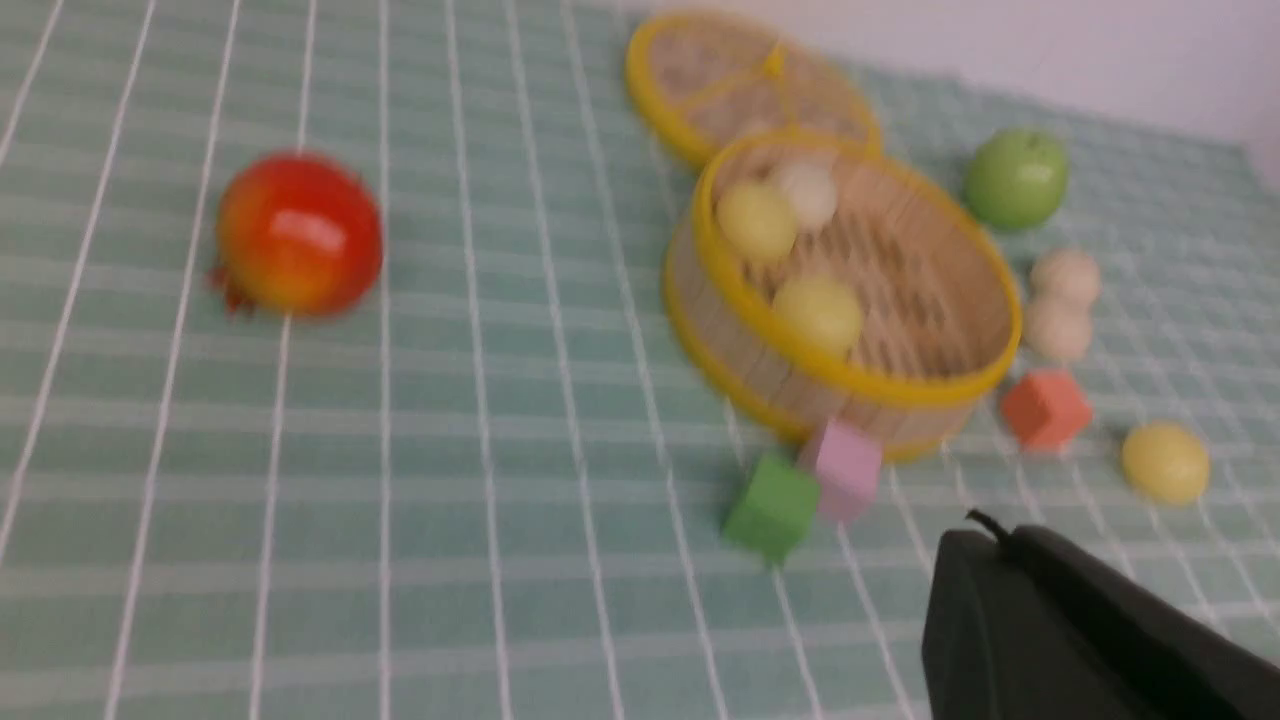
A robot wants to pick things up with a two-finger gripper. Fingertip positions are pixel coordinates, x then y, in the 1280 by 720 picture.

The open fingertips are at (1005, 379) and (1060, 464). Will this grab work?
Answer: Yes

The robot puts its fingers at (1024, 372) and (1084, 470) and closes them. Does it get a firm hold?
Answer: Yes

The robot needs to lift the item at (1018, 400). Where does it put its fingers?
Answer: [[1003, 383], [1067, 459]]

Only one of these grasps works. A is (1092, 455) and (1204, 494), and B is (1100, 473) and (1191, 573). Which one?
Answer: A

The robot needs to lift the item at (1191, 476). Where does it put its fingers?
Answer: [[1105, 430], [1195, 520]]

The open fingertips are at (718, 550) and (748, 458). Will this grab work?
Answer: Yes

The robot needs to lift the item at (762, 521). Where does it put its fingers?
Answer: [[713, 490], [811, 542]]

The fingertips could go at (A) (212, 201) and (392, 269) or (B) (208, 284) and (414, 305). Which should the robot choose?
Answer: A

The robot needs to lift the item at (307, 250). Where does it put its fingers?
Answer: [[198, 226], [397, 249]]

